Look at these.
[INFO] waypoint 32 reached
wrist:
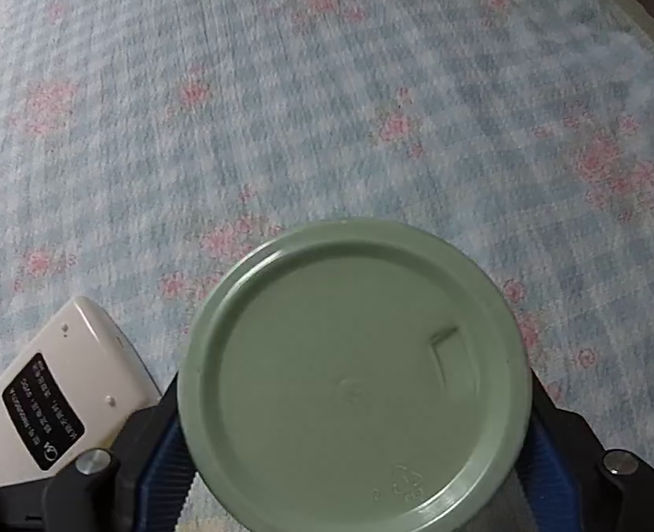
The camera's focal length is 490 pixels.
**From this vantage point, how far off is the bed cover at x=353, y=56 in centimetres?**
21.2 cm.

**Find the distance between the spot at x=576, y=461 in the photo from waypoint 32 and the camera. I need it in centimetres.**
7.4 cm.

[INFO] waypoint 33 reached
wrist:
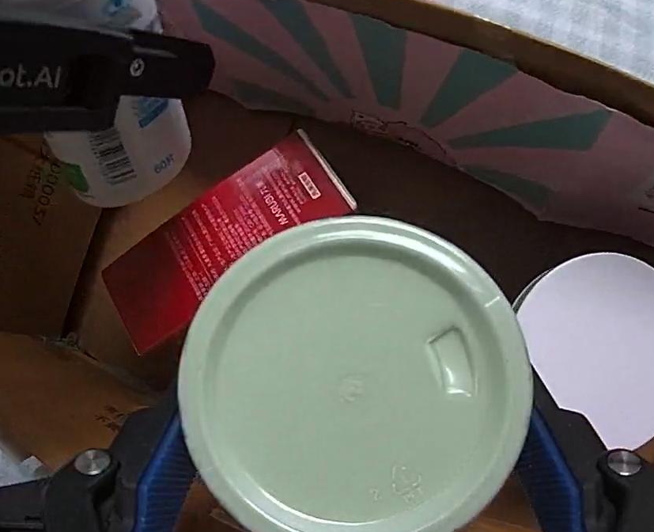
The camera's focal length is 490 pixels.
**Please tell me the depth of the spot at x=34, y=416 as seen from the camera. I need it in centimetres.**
14.0 cm.

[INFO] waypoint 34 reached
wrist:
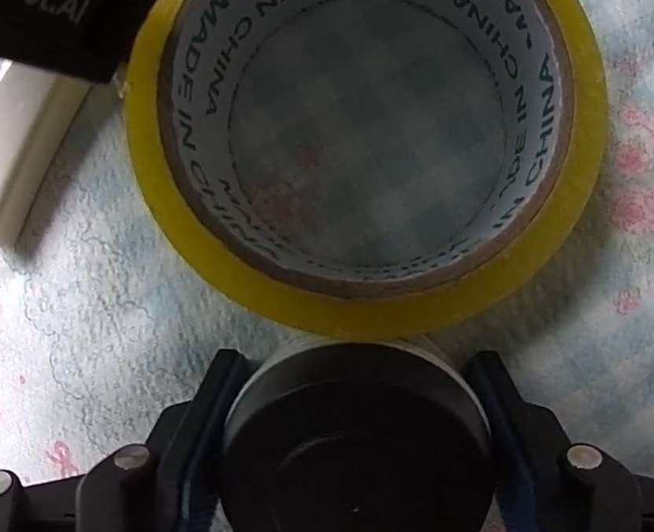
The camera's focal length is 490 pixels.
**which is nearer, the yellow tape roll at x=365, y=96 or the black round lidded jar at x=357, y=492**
The black round lidded jar.

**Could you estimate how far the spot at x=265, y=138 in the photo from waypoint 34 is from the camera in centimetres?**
12.1 cm.

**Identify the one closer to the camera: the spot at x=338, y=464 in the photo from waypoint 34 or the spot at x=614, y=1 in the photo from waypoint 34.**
The spot at x=338, y=464 in the photo from waypoint 34.

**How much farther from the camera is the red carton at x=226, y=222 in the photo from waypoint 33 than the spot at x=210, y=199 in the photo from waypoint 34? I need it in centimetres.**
9.1 cm.

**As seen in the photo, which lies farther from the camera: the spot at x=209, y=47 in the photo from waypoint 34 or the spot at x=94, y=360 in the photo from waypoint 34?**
The spot at x=94, y=360 in the photo from waypoint 34.

